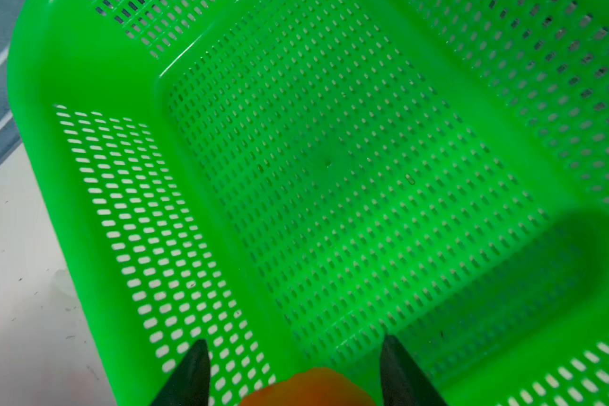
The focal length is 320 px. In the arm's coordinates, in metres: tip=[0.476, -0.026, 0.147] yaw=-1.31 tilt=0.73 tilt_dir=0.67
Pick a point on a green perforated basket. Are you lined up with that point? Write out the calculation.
Green perforated basket: at (375, 102)
Where the gripper would land if it went straight down: (350, 287)
Error right in the image ≈ 0.023 m
Error up in the image ≈ 0.117 m
Image right, in the arm's axes = (cos(yaw), sin(yaw)) = (cos(-1.31), sin(-1.31)) = (0.258, -0.966)
Image up, in the arm's axes = (-sin(yaw), cos(yaw)) = (0.966, 0.258)
Move = error right × image right + error up × image up = 0.023 × (0.258, -0.966) + 0.117 × (0.966, 0.258) = (0.119, 0.008) m
Goal = tip + move = (0.476, -0.026) + (0.119, 0.008) = (0.595, -0.018) m
Distance to move = √(0.119² + 0.008²) = 0.119 m
Lined up (within 0.02 m)? 0.119 ≥ 0.02, so no
